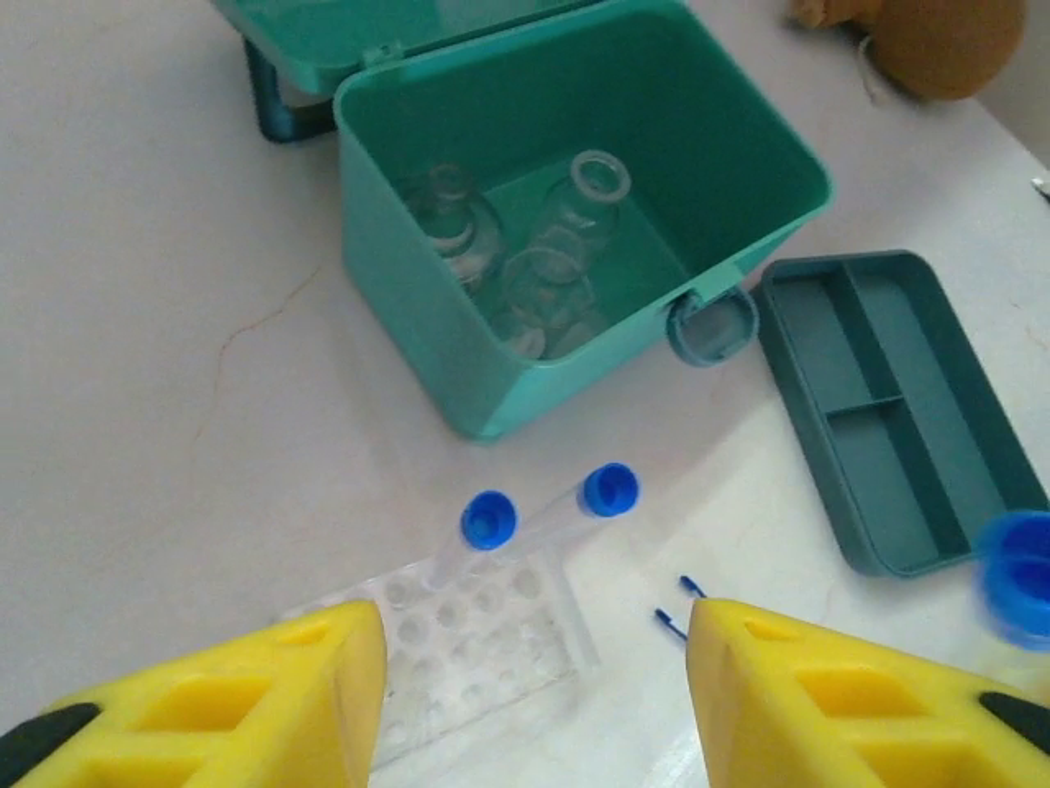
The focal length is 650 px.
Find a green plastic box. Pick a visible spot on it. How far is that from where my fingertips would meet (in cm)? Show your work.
Where the fingertips would meet: at (536, 633), depth ≈ 9.4 cm
Green plastic box: at (501, 89), depth ≈ 34.2 cm
Ahead = object depth - fingertip depth = 34.2 - 9.4 = 24.8 cm
Right of the fingertips ≈ -1.5 cm
Down from the fingertips ≈ -19.6 cm
Straight-line distance = sqrt(ahead^2 + right^2 + down^2) = sqrt(24.8^2 + (-1.5)^2 + (-19.6)^2) = 31.6 cm
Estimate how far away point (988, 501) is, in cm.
43.7
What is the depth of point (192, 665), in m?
0.071
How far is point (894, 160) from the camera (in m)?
0.552
